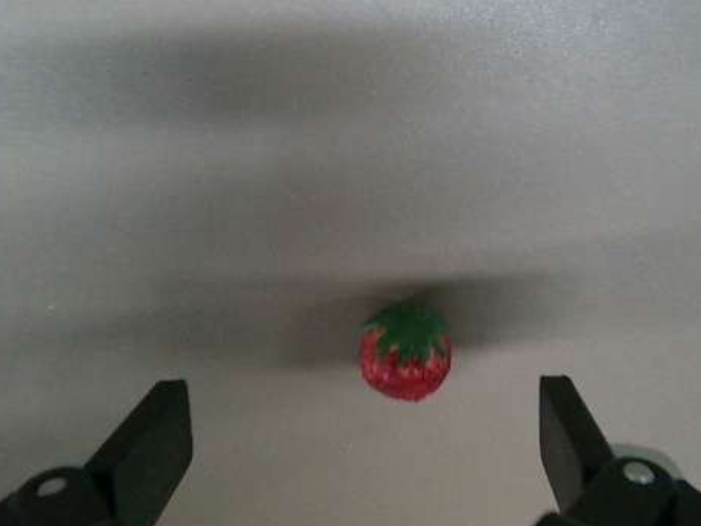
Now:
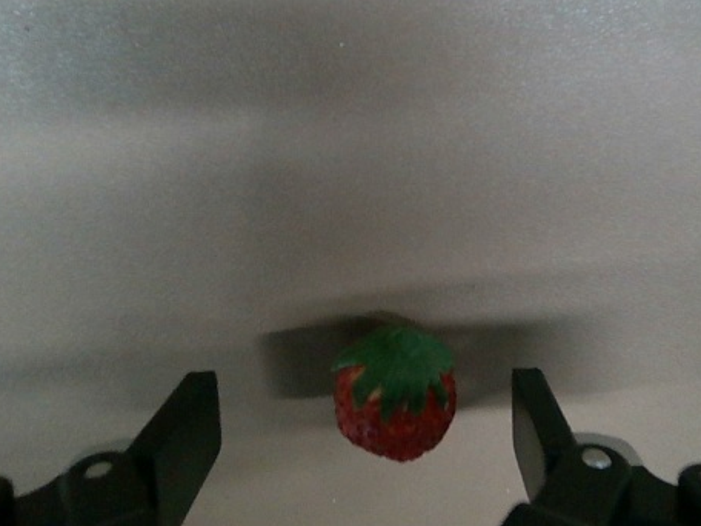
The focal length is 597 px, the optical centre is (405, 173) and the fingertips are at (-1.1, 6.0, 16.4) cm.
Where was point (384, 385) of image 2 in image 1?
[400, 342]
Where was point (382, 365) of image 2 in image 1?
[397, 328]
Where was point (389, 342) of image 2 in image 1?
[404, 312]
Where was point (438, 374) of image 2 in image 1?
[440, 336]
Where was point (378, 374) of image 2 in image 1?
[395, 334]
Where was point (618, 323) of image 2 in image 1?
[593, 282]
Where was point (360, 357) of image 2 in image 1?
[381, 322]
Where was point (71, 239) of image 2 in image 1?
[110, 231]
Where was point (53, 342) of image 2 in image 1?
[101, 311]
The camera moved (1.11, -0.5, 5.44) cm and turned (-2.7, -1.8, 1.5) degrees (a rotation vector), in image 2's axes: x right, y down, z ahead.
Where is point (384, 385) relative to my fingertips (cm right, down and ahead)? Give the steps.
In image 1: (400, 342)
Lens distortion: small
With the camera's turn undone = (400, 342) rotated by (2.7, 1.8, -1.5) degrees = (423, 312)
Shift in y = 312 - 385 = -73 px
Pixels from centre = 312 - 173 = 139 px
Depth = (focal length * move down - pixels from centre * move ahead) / shift = (597 * (-0.5) - 139 * 5.44) / (-73) = (-298.5 - 756.16) / (-73) = -1054.66 / (-73) = 14.4 cm
Right of the camera = (x - centre x) * depth / focal length = (384 - 405) * 14.4 / 597 = -0.5 cm
Down from the camera = (y - centre y) * depth / focal length = (385 - 173) * 14.4 / 597 = 5.1 cm
Offset = (right, down, depth) - fingertips = (-0.5, 5.1, 14.4) - (-1.1, 6.0, 16.4) = (0.6, -0.9, -2.0) cm
If I closed now, would that point be between the fingertips? maybe
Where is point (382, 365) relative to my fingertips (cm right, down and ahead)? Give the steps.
In image 1: (397, 328)
Lens distortion: small
With the camera's turn undone = (397, 328) rotated by (2.7, 1.8, -1.5) degrees = (419, 298)
Shift in y = 298 - 365 = -67 px
Pixels from centre = 298 - 173 = 125 px
Depth = (focal length * move down - pixels from centre * move ahead) / shift = (597 * (-0.5) - 125 * 5.44) / (-67) = (-298.5 - 680) / (-67) = -978.5 / (-67) = 14.6 cm
Right of the camera = (x - centre x) * depth / focal length = (382 - 405) * 14.6 / 597 = -0.6 cm
Down from the camera = (y - centre y) * depth / focal length = (365 - 173) * 14.6 / 597 = 4.7 cm
Offset = (right, down, depth) - fingertips = (-0.6, 4.7, 14.6) - (-1.1, 6.0, 16.4) = (0.5, -1.3, -1.8) cm
If I closed now, would that point be between the fingertips? maybe
